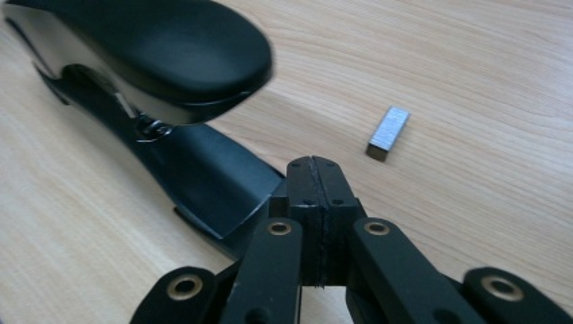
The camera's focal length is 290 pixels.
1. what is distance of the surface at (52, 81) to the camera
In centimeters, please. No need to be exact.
19 centimeters
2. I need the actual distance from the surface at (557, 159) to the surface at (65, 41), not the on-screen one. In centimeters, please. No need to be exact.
24 centimeters
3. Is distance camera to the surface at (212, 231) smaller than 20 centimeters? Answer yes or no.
yes
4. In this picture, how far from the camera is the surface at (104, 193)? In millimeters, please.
165 millimeters
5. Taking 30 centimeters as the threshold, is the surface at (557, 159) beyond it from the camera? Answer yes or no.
no
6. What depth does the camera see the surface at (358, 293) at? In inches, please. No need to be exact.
3 inches
